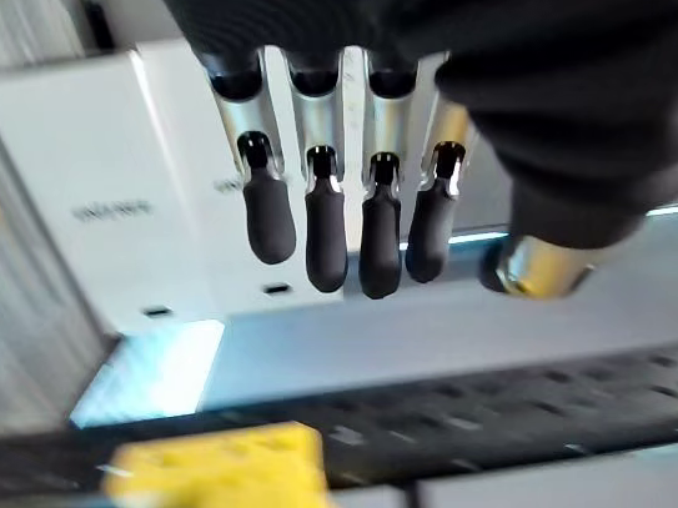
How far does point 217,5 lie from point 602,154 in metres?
0.09

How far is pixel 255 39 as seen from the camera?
104mm

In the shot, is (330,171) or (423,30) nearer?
(423,30)

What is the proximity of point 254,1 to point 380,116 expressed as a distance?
65 millimetres

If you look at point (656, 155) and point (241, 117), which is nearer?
point (656, 155)

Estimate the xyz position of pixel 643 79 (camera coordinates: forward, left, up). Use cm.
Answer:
(7.2, -5.3, 3.0)

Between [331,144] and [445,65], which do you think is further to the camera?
[331,144]

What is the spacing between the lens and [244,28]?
0.10m

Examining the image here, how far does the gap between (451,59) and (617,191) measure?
5.1 cm

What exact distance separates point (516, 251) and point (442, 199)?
0.03 metres

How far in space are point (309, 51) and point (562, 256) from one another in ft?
0.33

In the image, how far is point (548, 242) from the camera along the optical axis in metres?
0.13

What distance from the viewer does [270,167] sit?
144mm

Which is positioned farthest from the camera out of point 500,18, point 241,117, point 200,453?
point 200,453

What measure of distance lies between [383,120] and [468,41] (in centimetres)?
6.5

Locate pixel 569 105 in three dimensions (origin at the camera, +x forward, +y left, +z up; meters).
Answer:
(0.084, -0.047, 0.030)

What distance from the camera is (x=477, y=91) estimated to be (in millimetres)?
94

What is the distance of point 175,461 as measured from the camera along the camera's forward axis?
0.19m

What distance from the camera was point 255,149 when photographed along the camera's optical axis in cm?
14.1

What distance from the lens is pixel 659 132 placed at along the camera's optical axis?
8.1 cm

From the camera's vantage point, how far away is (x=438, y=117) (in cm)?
14.7

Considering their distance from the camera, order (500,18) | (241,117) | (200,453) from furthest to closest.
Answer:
1. (200,453)
2. (241,117)
3. (500,18)

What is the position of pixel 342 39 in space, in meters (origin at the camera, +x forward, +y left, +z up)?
(0.100, -0.001, 0.052)
